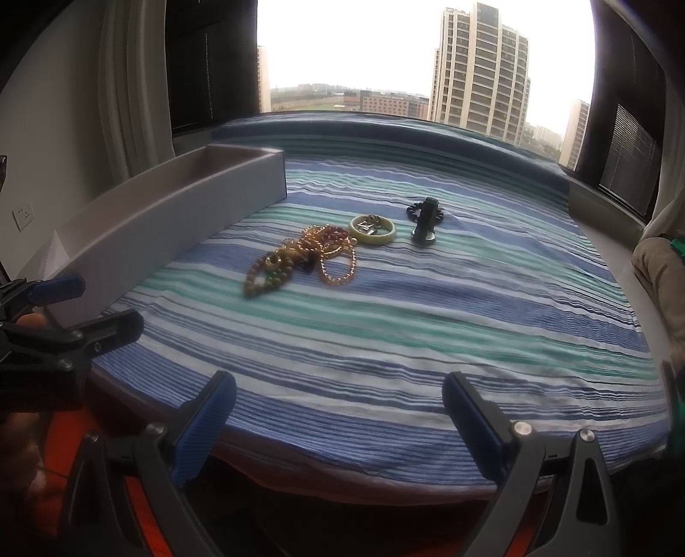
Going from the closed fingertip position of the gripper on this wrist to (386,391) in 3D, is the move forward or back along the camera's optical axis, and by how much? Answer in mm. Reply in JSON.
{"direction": "forward", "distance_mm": 90}

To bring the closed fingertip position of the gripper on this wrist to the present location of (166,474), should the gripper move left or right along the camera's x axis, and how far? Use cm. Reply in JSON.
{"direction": "left", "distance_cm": 4.6}

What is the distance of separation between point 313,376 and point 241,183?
340 millimetres

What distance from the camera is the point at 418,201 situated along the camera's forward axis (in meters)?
0.494

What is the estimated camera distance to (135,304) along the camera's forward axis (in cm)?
28.1

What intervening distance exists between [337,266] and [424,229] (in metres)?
0.146

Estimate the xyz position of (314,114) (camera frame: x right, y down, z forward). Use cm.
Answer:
(-8.0, -59.0, 70.7)

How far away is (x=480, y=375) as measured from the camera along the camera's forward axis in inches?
8.92

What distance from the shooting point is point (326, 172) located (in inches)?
23.36

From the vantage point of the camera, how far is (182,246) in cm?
35.6

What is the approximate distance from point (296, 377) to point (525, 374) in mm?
240

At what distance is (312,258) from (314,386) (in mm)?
175

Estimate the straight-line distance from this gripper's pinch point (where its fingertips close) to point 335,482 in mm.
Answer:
111

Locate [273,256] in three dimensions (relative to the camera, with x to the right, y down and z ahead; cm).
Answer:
(-8.7, -5.2, 33.9)

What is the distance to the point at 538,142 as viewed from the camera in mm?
617

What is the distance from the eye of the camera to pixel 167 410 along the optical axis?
187mm

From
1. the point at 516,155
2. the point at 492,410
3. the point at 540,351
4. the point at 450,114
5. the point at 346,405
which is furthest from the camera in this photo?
the point at 450,114

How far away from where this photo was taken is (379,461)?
6.78 inches

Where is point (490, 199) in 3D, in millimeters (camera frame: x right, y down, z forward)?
(375, -236, 542)

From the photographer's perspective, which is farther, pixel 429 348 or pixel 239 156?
pixel 239 156

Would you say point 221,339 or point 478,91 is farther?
point 478,91

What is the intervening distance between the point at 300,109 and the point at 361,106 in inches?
8.47

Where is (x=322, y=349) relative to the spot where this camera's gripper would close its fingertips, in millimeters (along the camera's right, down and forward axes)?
(-17, 16, 121)

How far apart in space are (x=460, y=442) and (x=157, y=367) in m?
0.300

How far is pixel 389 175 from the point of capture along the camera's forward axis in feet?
1.960

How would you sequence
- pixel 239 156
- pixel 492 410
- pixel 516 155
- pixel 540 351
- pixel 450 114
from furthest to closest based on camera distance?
pixel 450 114, pixel 516 155, pixel 239 156, pixel 540 351, pixel 492 410

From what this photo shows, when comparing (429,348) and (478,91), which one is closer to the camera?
(429,348)
